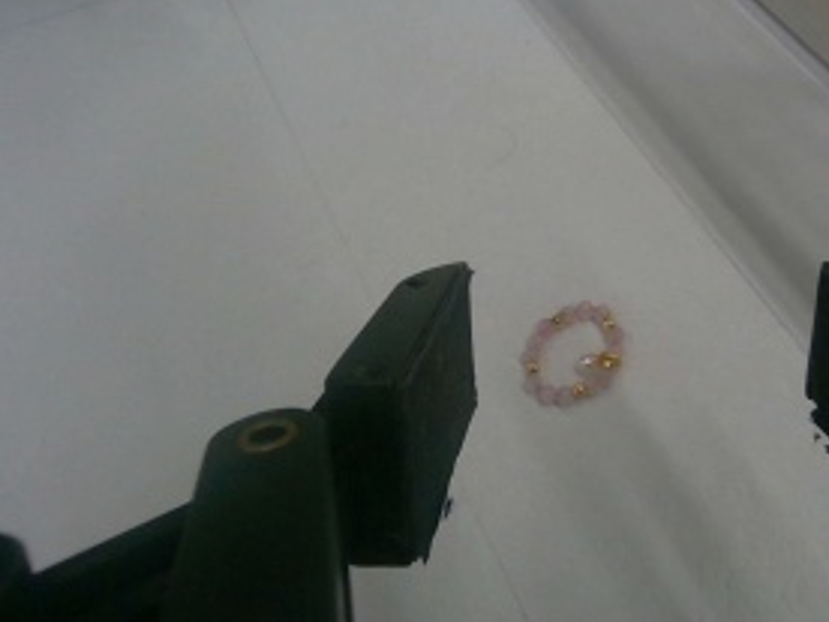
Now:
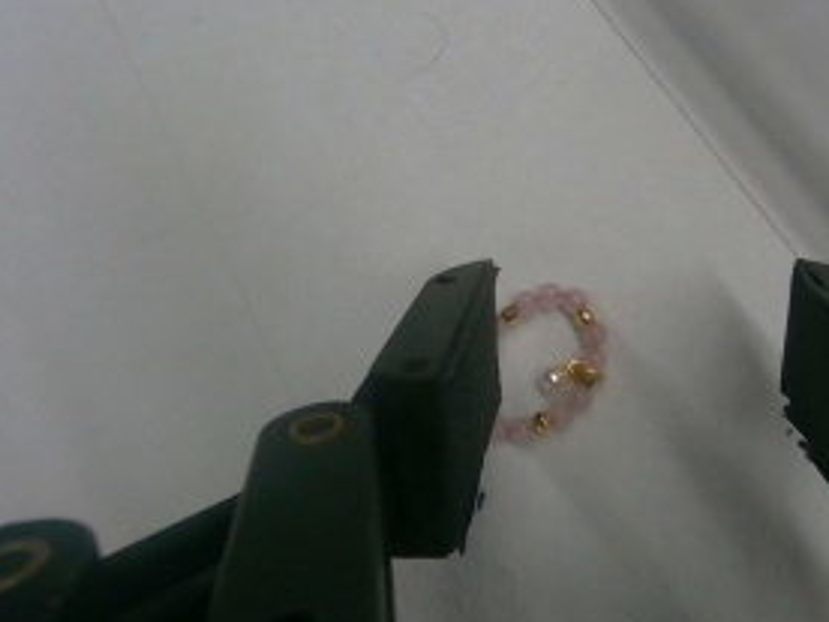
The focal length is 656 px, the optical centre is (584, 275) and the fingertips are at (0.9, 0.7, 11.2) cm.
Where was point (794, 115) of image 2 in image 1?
[755, 199]
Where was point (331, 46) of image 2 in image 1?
[436, 144]
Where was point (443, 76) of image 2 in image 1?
[513, 166]
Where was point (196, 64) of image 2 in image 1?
[343, 152]
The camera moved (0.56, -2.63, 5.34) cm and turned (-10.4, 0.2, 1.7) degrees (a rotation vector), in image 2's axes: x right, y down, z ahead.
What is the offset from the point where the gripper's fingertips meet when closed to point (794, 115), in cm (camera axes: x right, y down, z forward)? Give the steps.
Match in image 1: (755, 199)
Lens distortion: small
Corrected for the turn = (755, 199) rotated by (10.4, -0.2, -1.7) degrees = (755, 69)
Shift in y = 69 - 115 = -46 px
Pixels from centre = 69 - 275 = -206 px
Depth = (focal length × move down - pixels from centre × move ahead) / shift = (656 × (-2.63) - (-206) × 5.34) / (-46) = (-1725.28 - (-1100.04)) / (-46) = -625.24 / (-46) = 13.6 cm
Right of the camera = (x - centre x) × depth / focal length = (794 - 584) × 13.6 / 656 = 4.4 cm
Down from the camera = (y - centre y) × depth / focal length = (115 - 275) × 13.6 / 656 = -3.3 cm
Offset = (right, down, depth) - fingertips = (4.4, -3.3, 13.6) - (0.9, 0.7, 11.2) = (3.5, -4.0, 2.4) cm
Between the fingers? no
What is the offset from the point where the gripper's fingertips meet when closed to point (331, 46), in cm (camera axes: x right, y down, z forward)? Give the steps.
Match in image 1: (436, 144)
Lens distortion: small
Corrected for the turn = (436, 144) rotated by (10.4, -0.2, -1.7) degrees = (420, 19)
Shift in x = 420 - 331 = 89 px
Pixels from centre = 420 - 584 = -164 px
Depth = (focal length × move right - pixels from centre × move ahead) / shift = (656 × 0.56 - (-164) × 5.34) / 89 = (367.36 - (-875.76)) / 89 = 1243.12 / 89 = 14.0 cm
Right of the camera = (x - centre x) × depth / focal length = (331 - 584) × 14.0 / 656 = -5.4 cm
Down from the camera = (y - centre y) × depth / focal length = (46 - 275) × 14.0 / 656 = -4.9 cm
Offset = (right, down, depth) - fingertips = (-5.4, -4.9, 14.0) - (0.9, 0.7, 11.2) = (-6.3, -5.6, 2.8) cm
Between the fingers? no
